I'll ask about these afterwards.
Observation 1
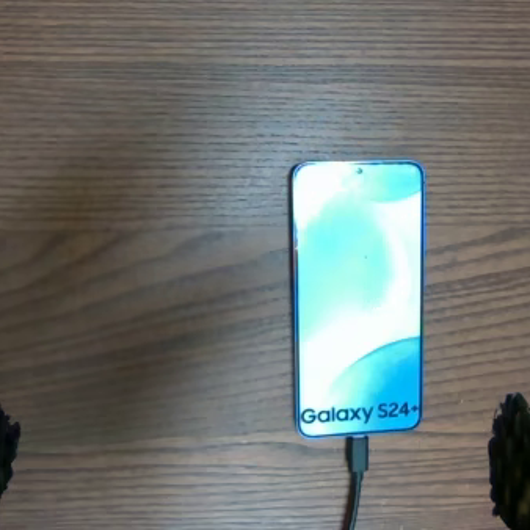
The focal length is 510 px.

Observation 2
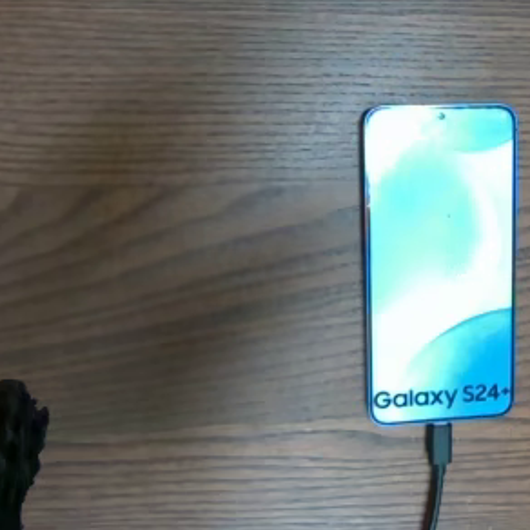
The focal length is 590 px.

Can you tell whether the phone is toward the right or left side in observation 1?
right

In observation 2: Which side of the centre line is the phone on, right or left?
right

